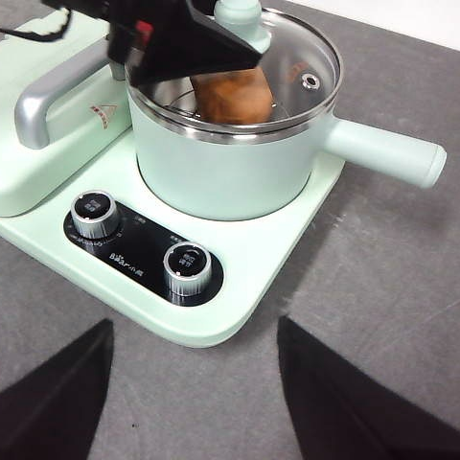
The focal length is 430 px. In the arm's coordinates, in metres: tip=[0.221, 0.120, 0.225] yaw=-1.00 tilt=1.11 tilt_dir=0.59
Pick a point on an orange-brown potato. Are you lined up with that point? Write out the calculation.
Orange-brown potato: pixel (232, 96)
Where the gripper would land if lowered straight down: below the picture
Offset right in the picture ≈ 0.025 m
Offset up in the picture ≈ 0.222 m
Picture right, in the arm's axes = (cos(yaw), sin(yaw)) = (cos(-1.00), sin(-1.00)) = (0.540, -0.841)
Picture up, in the arm's axes = (-sin(yaw), cos(yaw)) = (0.841, 0.540)
Move = offset right × picture right + offset up × picture up = 0.025 × (0.540, -0.841) + 0.222 × (0.841, 0.540) = (0.200, 0.099) m
Goal = tip + move = (0.221, 0.120) + (0.200, 0.099) = (0.421, 0.219) m
Length of the move = √(0.200² + 0.099²) = 0.223 m
Lined up (within 0.02 m)? 0.223 ≥ 0.02, so no
